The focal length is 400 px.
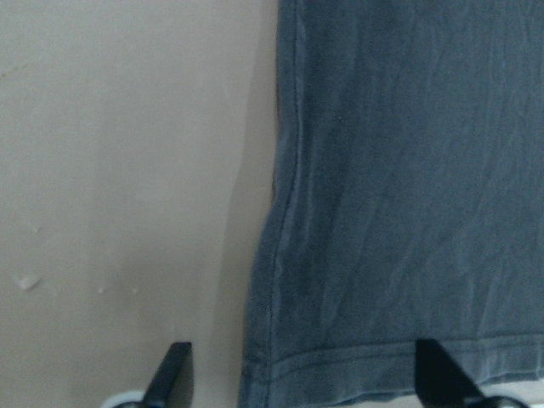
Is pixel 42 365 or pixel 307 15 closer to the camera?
pixel 42 365

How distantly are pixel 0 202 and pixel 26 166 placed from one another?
0.058 feet

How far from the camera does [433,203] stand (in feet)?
0.784

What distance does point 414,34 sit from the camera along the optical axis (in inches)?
9.01

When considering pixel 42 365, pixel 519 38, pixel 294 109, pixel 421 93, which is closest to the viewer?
pixel 42 365

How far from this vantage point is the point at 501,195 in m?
0.260

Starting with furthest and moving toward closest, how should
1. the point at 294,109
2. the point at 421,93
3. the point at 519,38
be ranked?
the point at 519,38
the point at 421,93
the point at 294,109

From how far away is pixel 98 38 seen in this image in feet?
0.558

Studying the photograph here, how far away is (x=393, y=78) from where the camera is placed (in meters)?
0.225

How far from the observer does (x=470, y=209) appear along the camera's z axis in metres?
0.252

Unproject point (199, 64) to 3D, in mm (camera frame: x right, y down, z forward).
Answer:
(-35, -67, 188)

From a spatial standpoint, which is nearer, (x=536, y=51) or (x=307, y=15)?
(x=307, y=15)

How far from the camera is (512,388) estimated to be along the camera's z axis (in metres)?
0.269

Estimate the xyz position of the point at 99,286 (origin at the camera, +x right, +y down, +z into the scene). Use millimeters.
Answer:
(-76, 35, 174)

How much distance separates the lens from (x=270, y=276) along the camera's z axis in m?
0.196

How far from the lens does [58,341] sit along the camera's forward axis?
16.9 cm

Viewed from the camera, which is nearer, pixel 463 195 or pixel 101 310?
pixel 101 310

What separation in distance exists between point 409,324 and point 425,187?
0.082 metres

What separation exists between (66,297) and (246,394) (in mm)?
96

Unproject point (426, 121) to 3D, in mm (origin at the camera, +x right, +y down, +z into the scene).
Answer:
(91, -50, 235)

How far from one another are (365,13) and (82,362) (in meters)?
0.224

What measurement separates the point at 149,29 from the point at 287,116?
0.248 ft

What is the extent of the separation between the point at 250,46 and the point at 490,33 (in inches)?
6.47
